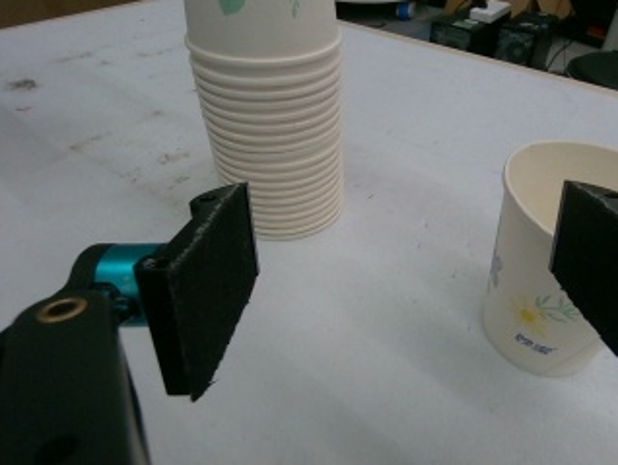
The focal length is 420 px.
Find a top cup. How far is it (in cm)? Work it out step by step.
Position in the image: (243, 30)
Edges: (187, 30), (337, 30)
Size in pixels = 337 - 187 = 150 px
Real size ~ 6.5 cm
Depth = focal length * real size / size in pixels = 420 * 6.5 / 150 = 18.2 cm
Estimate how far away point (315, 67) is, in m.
0.190
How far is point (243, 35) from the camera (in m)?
0.170
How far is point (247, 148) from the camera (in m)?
0.204
